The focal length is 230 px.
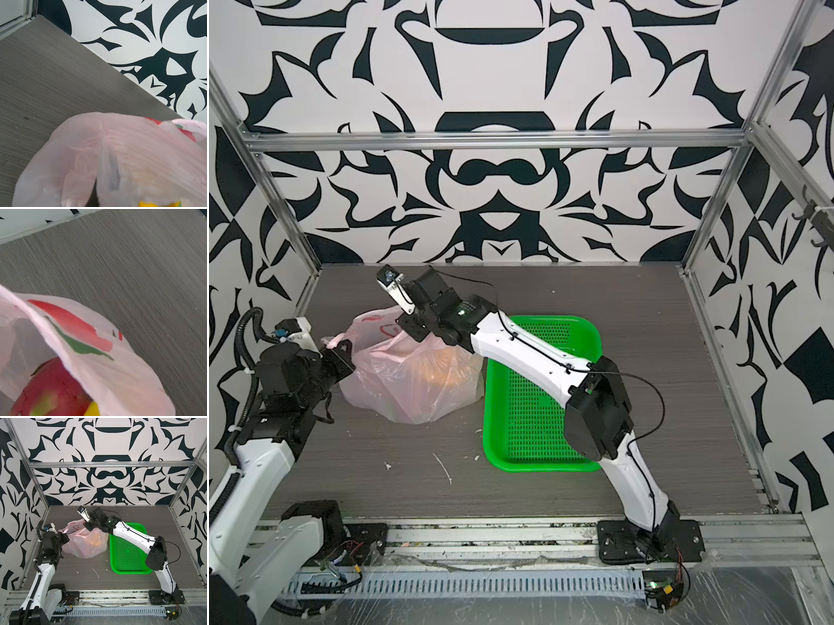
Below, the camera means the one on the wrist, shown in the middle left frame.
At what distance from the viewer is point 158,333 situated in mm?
361

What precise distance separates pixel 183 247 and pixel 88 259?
18.4 cm

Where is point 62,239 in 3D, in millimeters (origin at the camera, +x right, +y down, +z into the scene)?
(-67, -124, 457)

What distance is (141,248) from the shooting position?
44.1 cm

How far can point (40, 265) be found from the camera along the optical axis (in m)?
0.43

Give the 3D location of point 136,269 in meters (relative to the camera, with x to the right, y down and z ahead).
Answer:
(0.061, -0.074, 0.420)

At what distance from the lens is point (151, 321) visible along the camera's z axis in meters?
0.37

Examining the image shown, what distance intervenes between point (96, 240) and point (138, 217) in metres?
0.11

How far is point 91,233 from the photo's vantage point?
0.46 meters

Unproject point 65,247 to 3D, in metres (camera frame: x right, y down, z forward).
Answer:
(-0.061, -0.109, 0.448)

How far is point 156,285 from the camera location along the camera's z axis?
15.81 inches

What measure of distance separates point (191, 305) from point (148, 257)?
0.12 meters

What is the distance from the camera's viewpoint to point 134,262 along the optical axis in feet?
1.40

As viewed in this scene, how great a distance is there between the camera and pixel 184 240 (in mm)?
443

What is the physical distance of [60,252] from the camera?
1.458 ft
